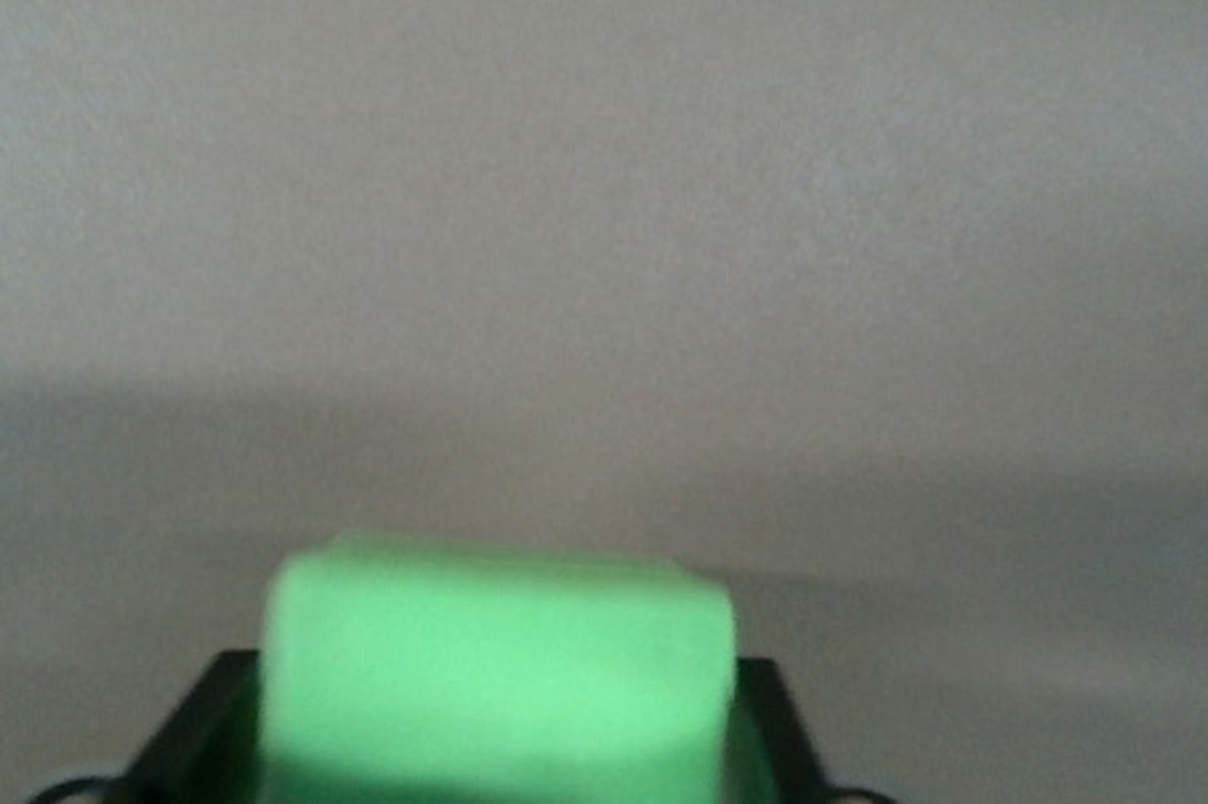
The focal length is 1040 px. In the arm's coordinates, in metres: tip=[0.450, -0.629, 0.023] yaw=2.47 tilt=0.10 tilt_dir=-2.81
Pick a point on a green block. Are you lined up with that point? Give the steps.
Green block: at (496, 720)
Where the gripper would land: (497, 729)
Offset right in the image ≈ 0.001 m
Offset up in the image ≈ 0.012 m
Image right, in the arm's axes = (cos(yaw), sin(yaw)) = (cos(2.47), sin(2.47)) = (-0.783, 0.622)
Image up, in the arm's axes = (-sin(yaw), cos(yaw)) = (-0.622, -0.783)
Move = offset right · image right + offset up · image up = 0.001 · (-0.783, 0.622) + 0.012 · (-0.622, -0.783) = (-0.008, -0.009) m
New position = tip + move = (0.450, -0.629) + (-0.008, -0.009) = (0.442, -0.638) m
Distance to move = √((-0.008)² + (-0.009)²) = 0.012 m
Lined up (within 0.02 m)? 0.012 < 0.02, so yes
